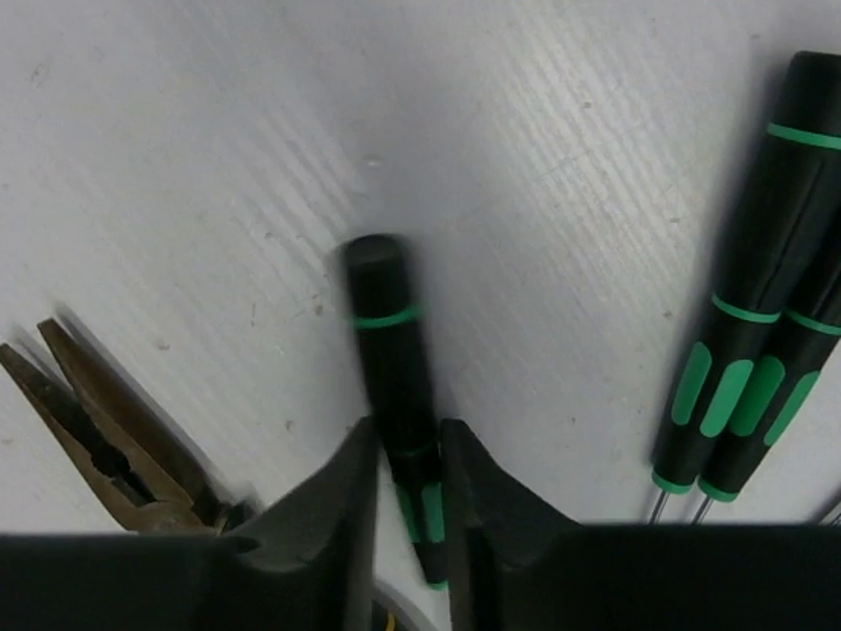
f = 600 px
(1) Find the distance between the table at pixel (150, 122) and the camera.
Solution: Approx. 11.8 centimetres
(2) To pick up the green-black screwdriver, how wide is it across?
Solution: Approx. 1.4 centimetres
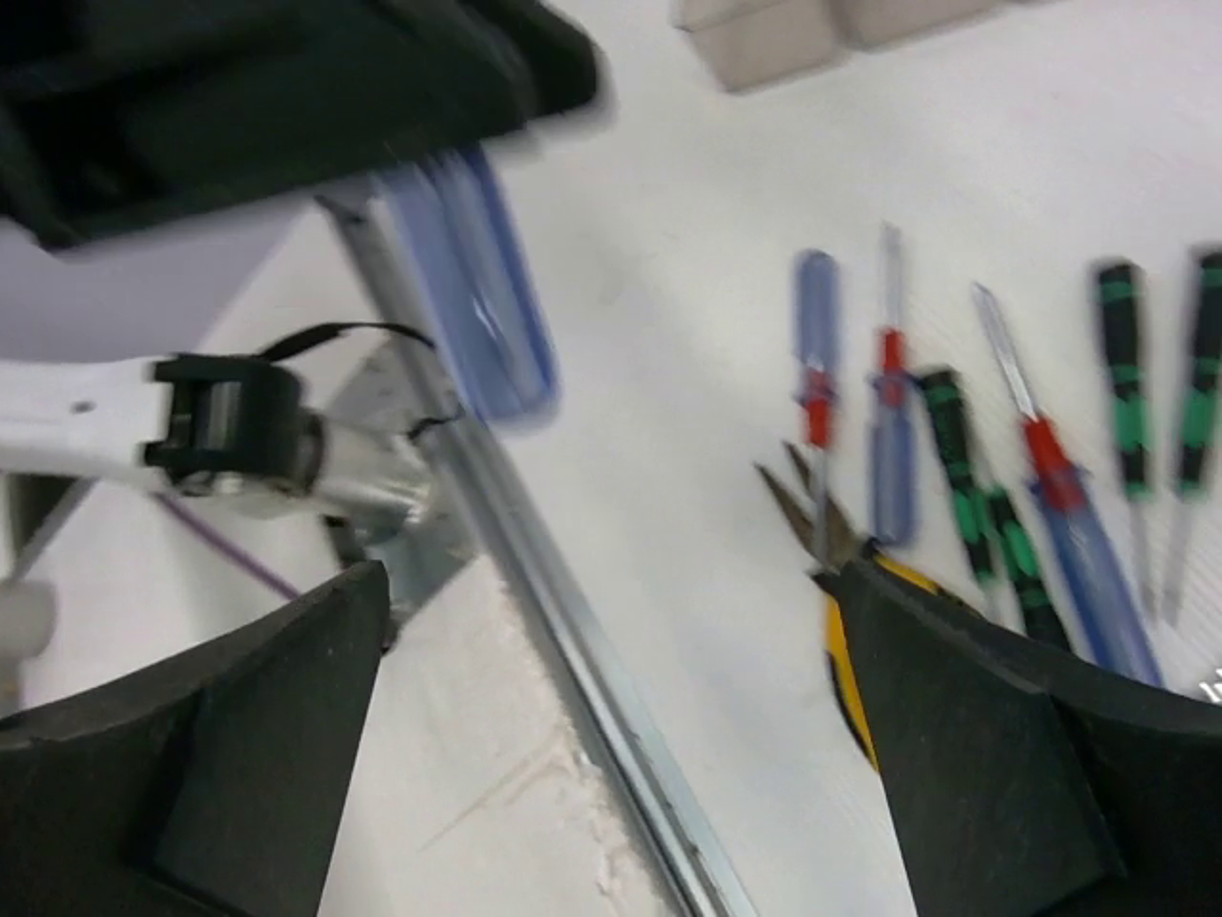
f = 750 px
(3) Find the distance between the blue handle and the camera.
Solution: Approx. 13.0 centimetres
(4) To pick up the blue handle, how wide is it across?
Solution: Approx. 1.9 centimetres
